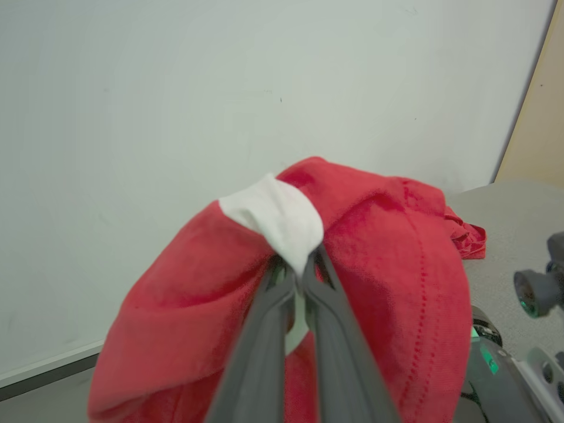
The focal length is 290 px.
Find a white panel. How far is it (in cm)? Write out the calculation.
Position in the image: (281, 218)
Edges: (245, 188), (316, 246)
Span in pixels = sqrt((316 - 245)^2 + (246 - 188)^2) = 92 px
Physical span ≈ 3.3 cm
Depth = focal length * physical span / span in pixels = 290 * 3.3 / 92 = 10.4 cm
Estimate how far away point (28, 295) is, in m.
0.53
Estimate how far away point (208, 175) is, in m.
0.65
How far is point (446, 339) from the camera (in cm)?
9.1
